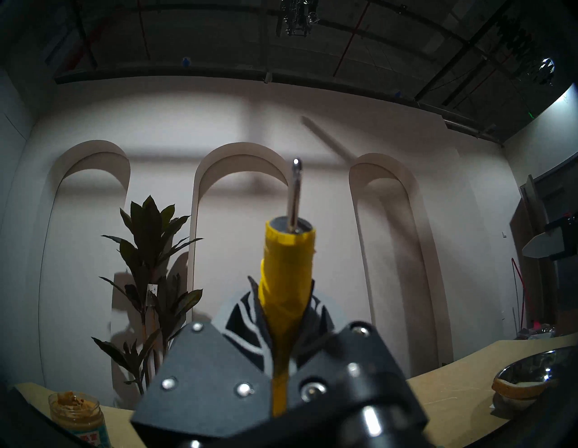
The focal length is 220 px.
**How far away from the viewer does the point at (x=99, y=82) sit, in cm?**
About 175.2 centimeters from the camera.

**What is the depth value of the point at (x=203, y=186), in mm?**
1836 millimeters or so.

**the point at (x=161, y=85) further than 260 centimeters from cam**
No

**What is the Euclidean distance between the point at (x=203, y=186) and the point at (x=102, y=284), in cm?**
About 107.3 centimeters.

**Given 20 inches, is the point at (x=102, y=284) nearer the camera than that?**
No

